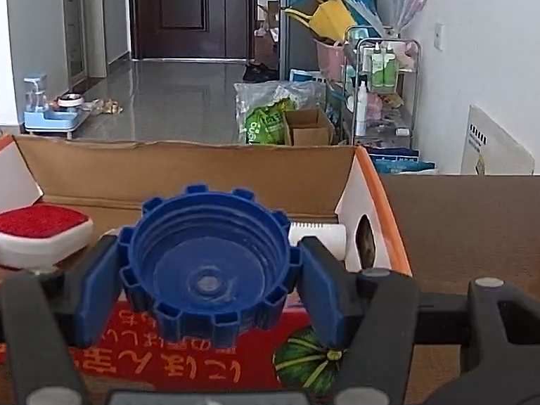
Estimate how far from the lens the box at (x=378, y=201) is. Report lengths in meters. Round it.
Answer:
0.34m.
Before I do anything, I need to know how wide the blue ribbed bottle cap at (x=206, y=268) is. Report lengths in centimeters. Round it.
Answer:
5cm.
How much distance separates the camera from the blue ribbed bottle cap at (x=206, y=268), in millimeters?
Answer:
140mm.
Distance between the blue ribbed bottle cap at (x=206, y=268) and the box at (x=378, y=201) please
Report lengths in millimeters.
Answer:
232mm.
